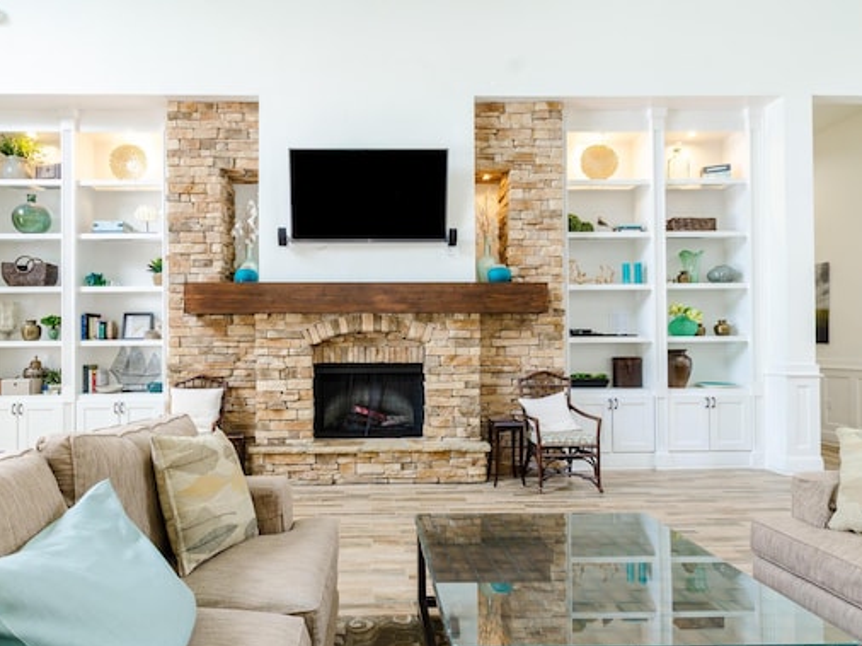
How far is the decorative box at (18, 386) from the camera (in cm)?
512.5
